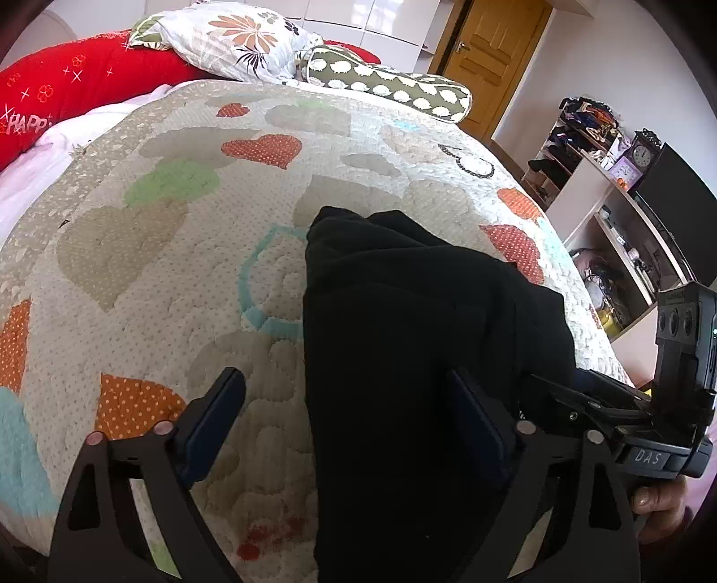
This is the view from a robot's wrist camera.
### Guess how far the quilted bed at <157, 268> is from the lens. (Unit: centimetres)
I'd estimate 15.3 centimetres.

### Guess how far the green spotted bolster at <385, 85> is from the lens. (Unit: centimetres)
I'd estimate 49.3 centimetres.

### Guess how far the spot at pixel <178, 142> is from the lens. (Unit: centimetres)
I'd estimate 25.2 centimetres.

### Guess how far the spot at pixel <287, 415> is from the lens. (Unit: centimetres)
I'd estimate 12.5 centimetres.

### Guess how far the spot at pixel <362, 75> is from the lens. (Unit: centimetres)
I'd estimate 47.5 centimetres.

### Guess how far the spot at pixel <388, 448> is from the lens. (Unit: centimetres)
I'd estimate 9.4 centimetres.

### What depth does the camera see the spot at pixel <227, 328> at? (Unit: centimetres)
Maybe 14.3 centimetres.

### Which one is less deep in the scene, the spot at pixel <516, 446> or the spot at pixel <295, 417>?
Going with the spot at pixel <516, 446>.

